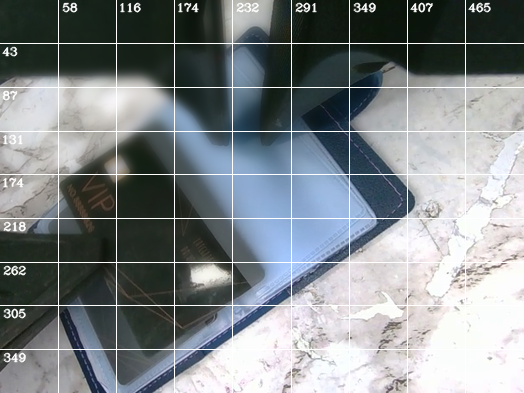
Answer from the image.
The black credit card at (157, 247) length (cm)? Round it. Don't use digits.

Eight centimetres.

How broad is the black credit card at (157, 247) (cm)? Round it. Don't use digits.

Four centimetres.

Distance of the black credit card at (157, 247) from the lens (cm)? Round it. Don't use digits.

Fifteen centimetres.

